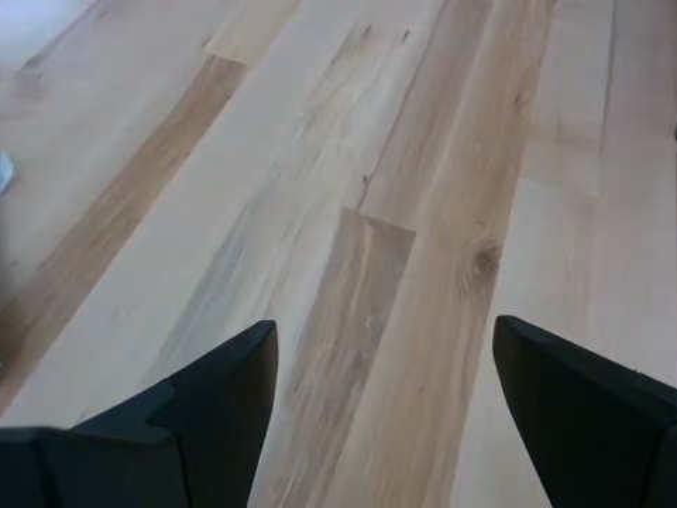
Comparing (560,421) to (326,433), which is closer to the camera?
(560,421)

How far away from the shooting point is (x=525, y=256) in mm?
230

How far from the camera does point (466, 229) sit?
0.237 metres

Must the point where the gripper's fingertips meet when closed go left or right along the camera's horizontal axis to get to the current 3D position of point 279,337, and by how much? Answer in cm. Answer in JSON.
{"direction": "left", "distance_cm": 3.7}

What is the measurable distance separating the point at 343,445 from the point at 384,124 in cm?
18.1

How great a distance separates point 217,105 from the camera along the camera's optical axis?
0.274 metres

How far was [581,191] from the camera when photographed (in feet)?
0.836

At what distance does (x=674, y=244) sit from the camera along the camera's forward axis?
23.9 centimetres

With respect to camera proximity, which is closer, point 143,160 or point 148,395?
point 148,395

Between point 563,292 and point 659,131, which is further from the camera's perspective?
point 659,131

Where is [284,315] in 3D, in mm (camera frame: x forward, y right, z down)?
(207, -25, 28)

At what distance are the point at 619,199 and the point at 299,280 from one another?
0.606 feet

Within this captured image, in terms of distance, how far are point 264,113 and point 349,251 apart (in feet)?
0.349

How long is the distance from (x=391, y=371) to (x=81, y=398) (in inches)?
5.03

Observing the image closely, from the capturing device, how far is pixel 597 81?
0.306 m

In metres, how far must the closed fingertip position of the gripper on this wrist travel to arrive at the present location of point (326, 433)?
0.090

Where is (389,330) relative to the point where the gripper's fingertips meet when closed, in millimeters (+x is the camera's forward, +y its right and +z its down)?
(97, 12, 14)

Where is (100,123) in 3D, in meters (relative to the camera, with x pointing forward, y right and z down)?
(0.262, -0.136, -0.075)

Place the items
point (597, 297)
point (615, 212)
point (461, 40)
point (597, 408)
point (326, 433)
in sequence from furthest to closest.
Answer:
point (461, 40)
point (615, 212)
point (597, 297)
point (326, 433)
point (597, 408)

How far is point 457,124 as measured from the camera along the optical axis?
276 mm

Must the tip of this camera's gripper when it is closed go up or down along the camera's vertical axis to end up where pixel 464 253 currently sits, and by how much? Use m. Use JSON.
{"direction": "up", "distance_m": 0.021}

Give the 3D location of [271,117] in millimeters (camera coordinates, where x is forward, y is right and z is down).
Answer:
(271, -40, -81)

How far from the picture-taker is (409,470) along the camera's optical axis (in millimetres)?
176

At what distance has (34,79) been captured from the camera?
0.910 feet

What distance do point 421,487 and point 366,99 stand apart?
0.710 feet

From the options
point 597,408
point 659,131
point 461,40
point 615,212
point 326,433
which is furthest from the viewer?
point 461,40

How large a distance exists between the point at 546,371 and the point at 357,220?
0.532ft
